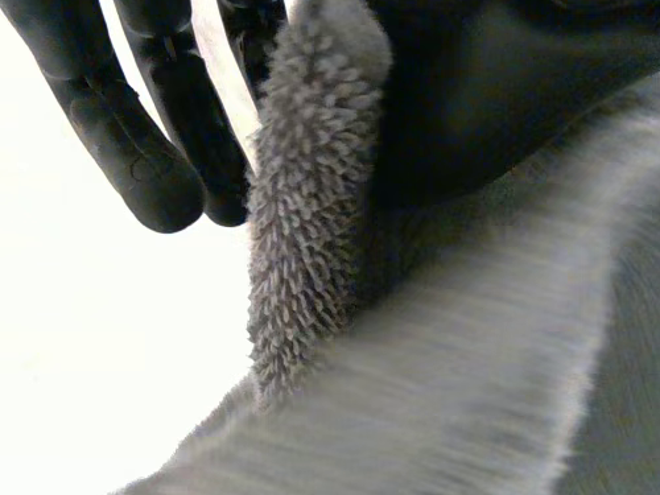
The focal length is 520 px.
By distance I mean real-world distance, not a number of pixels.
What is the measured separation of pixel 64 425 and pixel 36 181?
29.1 centimetres

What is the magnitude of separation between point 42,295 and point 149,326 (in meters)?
0.137

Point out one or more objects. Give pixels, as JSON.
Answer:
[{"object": "towel", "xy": [314, 173]}]

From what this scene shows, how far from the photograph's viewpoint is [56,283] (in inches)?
25.24

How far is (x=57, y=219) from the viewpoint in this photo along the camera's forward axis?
2.064ft

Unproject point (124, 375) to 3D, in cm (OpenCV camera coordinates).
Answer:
(-22.4, 14.0, 56.2)

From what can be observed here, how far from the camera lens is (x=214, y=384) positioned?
0.494 m

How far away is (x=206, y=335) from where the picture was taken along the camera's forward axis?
0.583 m

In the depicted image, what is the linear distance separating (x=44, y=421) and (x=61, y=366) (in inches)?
4.76

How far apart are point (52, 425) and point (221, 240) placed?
0.302 m

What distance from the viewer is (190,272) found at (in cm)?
70.5

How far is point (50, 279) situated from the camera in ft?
2.092

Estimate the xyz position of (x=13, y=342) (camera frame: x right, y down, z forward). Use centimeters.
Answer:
(-39.4, 11.9, 63.3)

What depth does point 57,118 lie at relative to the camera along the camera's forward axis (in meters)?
0.608

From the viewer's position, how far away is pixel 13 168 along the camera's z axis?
1.970ft
